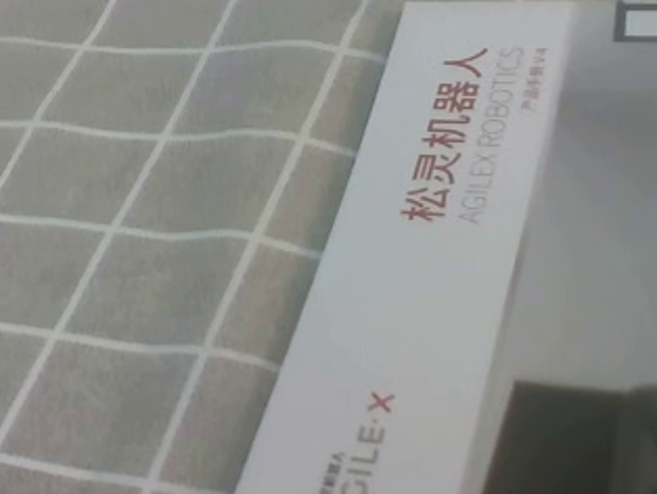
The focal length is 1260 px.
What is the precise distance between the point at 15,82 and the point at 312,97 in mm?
109

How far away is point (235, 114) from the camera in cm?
38.8

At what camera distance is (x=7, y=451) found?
320 mm

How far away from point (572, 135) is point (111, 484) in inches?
6.11

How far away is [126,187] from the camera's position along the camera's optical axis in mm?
378

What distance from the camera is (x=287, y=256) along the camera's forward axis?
34.4 cm

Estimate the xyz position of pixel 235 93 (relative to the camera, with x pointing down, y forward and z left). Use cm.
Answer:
(-4.8, 39.5, 2.9)

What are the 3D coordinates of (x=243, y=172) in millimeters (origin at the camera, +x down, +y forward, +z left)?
(-22, 370, 25)

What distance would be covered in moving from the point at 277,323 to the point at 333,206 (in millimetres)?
42

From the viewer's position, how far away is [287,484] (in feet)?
0.959

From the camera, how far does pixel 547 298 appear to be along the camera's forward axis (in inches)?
12.48

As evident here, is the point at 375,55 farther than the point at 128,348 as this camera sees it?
Yes

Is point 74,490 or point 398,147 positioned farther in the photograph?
point 398,147

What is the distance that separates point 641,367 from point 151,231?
0.143 metres

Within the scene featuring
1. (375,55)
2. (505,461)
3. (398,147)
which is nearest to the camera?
(505,461)

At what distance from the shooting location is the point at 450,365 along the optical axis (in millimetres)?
307

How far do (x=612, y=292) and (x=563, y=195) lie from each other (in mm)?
34

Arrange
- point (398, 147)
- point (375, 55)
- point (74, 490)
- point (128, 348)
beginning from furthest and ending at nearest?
1. point (375, 55)
2. point (398, 147)
3. point (128, 348)
4. point (74, 490)

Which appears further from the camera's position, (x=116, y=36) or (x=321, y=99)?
(x=116, y=36)

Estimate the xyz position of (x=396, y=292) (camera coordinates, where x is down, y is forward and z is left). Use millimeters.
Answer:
(12, 326, -17)

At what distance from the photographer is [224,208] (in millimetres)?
362

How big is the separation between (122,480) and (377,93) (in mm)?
140

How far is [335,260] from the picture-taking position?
1.108 feet
